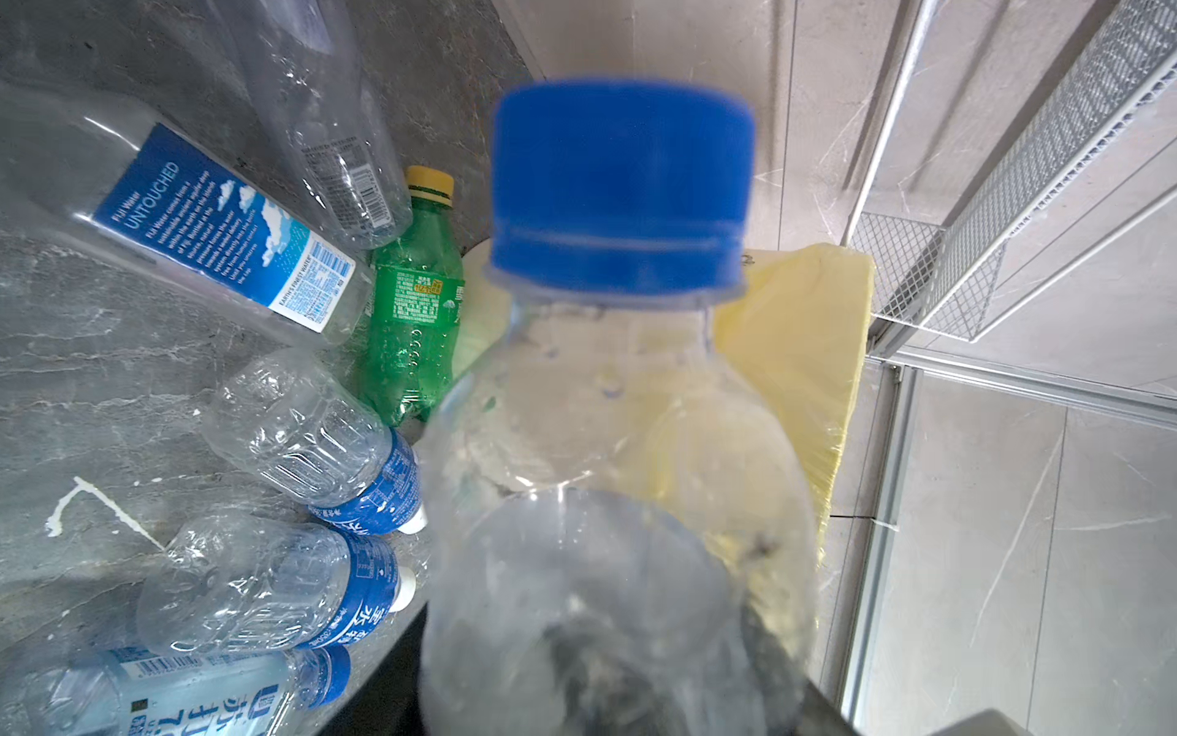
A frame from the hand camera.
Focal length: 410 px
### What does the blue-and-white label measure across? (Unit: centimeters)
4.0

